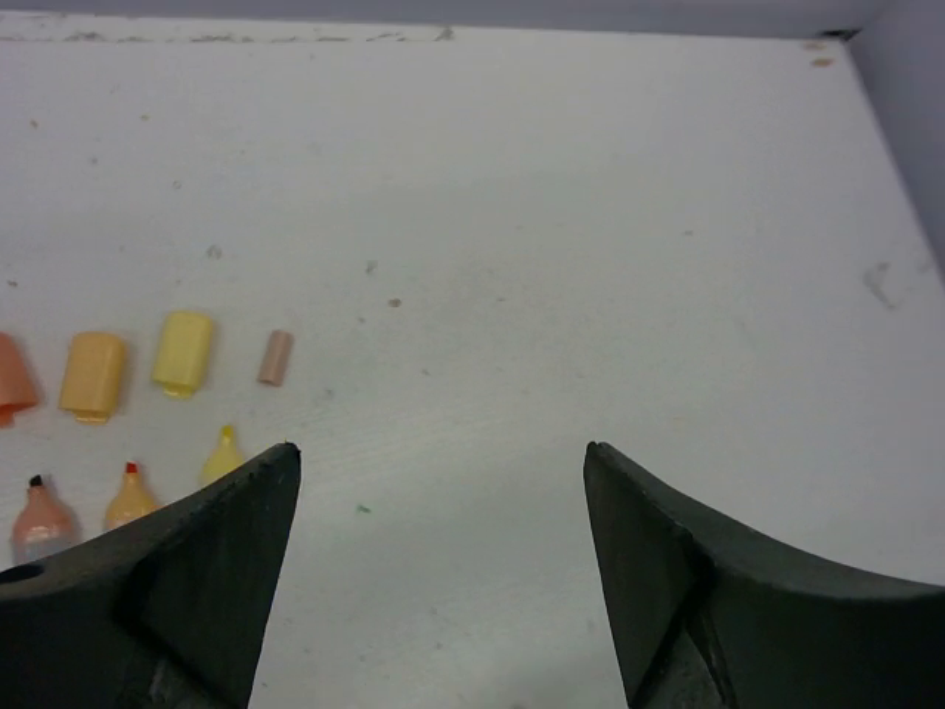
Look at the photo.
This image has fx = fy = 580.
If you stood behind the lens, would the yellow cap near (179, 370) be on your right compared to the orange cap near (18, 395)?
Yes.
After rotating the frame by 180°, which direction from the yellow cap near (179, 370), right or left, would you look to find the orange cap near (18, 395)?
Right.
